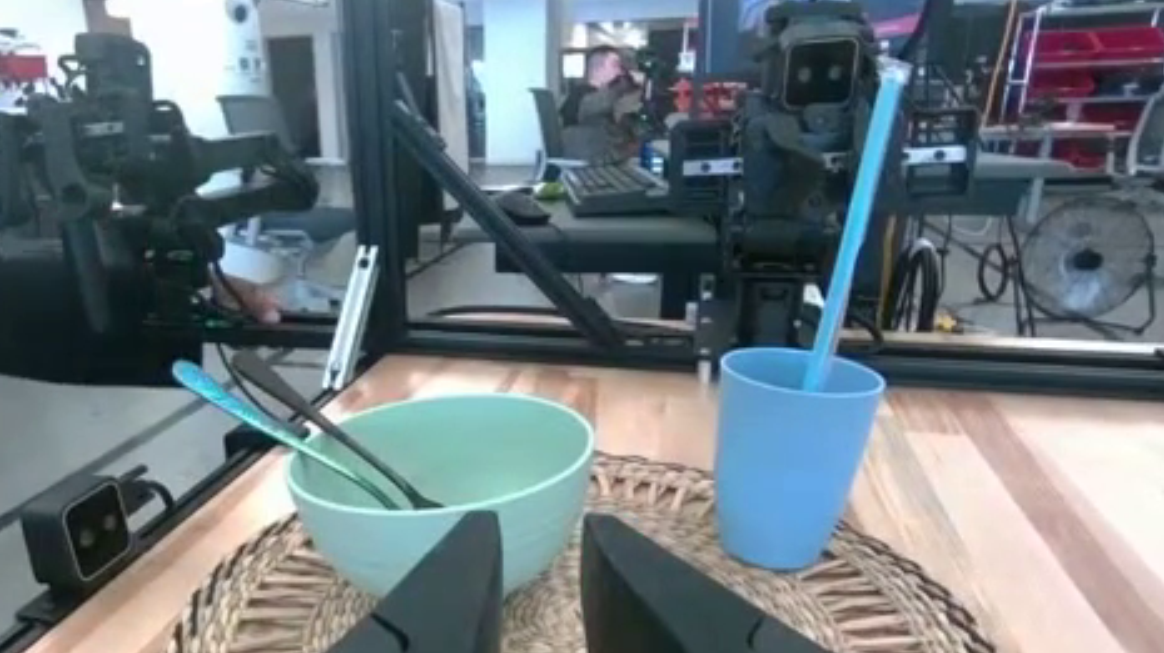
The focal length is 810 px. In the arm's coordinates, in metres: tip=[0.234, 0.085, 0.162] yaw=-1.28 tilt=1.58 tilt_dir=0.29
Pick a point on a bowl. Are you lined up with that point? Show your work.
Bowl: at (494, 451)
Going straight down, the gripper lands: below the picture
Error right in the picture ≈ 0.000 m
Error up in the picture ≈ 0.322 m
Picture right, in the arm's axes = (cos(yaw), sin(yaw)) = (cos(-1.28), sin(-1.28)) = (0.287, -0.958)
Picture up, in the arm's axes = (-sin(yaw), cos(yaw)) = (0.958, 0.287)
Move = error right × picture right + error up × picture up = 0.000 × (0.287, -0.958) + 0.322 × (0.958, 0.287) = (0.308, 0.092) m
Target = tip + move = (0.234, 0.085) + (0.308, 0.092) = (0.542, 0.177) m
Length of the move = √(0.308² + 0.092²) = 0.321 m
Lined up (within 0.02 m)? 0.321 ≥ 0.02, so no
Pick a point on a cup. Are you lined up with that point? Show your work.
Cup: at (794, 431)
Going straight down, the gripper lands: below the picture
Error right in the picture ≈ 0.143 m
Error up in the picture ≈ 0.266 m
Picture right, in the arm's axes = (cos(yaw), sin(yaw)) = (cos(-1.28), sin(-1.28)) = (0.287, -0.958)
Picture up, in the arm's axes = (-sin(yaw), cos(yaw)) = (0.958, 0.287)
Move = error right × picture right + error up × picture up = 0.143 × (0.287, -0.958) + 0.266 × (0.958, 0.287) = (0.296, -0.061) m
Target = tip + move = (0.234, 0.085) + (0.296, -0.061) = (0.530, 0.024) m
Length of the move = √(0.296² + (-0.061)²) = 0.302 m
Lined up (within 0.02 m)? 0.302 ≥ 0.02, so no
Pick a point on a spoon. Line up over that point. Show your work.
Spoon: at (194, 379)
Going straight down, the gripper lands: below the picture
Error right in the picture ≈ -0.153 m
Error up in the picture ≈ 0.295 m
Picture right, in the arm's axes = (cos(yaw), sin(yaw)) = (cos(-1.28), sin(-1.28)) = (0.287, -0.958)
Picture up, in the arm's axes = (-sin(yaw), cos(yaw)) = (0.958, 0.287)
Move = error right × picture right + error up × picture up = -0.153 × (0.287, -0.958) + 0.295 × (0.958, 0.287) = (0.239, 0.231) m
Target = tip + move = (0.234, 0.085) + (0.239, 0.231) = (0.473, 0.316) m
Length of the move = √(0.239² + 0.231²) = 0.332 m
Lined up before the move (within 0.02 m)? 0.332 ≥ 0.02, so no
